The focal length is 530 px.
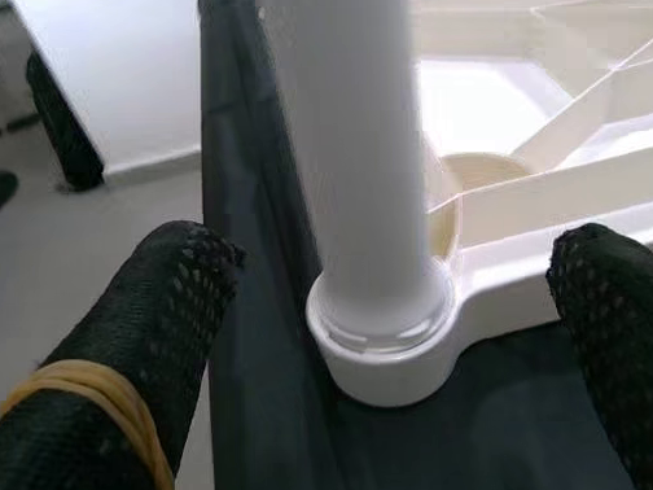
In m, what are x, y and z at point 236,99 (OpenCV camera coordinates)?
(-0.063, -0.103, 0.365)

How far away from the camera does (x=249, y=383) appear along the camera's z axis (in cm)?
19.2

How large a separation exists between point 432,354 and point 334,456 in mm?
45

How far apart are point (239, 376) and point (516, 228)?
114mm

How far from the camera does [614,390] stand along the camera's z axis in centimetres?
7.5

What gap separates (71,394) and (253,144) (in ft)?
0.897

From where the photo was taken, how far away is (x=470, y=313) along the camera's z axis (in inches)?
6.77

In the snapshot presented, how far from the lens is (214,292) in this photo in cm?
8.6

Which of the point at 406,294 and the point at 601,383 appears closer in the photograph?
the point at 601,383

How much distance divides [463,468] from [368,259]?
0.225 feet

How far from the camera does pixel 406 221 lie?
0.470ft

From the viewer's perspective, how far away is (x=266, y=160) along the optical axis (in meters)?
0.306

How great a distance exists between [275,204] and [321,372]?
0.109 meters

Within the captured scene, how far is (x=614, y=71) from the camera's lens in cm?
22.7

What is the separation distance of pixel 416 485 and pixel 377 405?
2.8cm

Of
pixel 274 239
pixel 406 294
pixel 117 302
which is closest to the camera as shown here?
pixel 117 302

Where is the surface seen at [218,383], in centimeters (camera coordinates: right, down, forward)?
(-3.9, 5.0, 19.3)

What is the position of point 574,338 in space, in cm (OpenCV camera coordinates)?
(4.3, 1.6, 9.0)

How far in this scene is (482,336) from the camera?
181 millimetres

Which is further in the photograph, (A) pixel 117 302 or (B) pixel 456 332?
(B) pixel 456 332

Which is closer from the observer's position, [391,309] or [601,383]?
[601,383]

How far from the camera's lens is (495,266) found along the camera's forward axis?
0.174 metres

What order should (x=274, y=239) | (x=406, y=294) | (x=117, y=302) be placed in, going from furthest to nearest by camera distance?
(x=274, y=239), (x=406, y=294), (x=117, y=302)
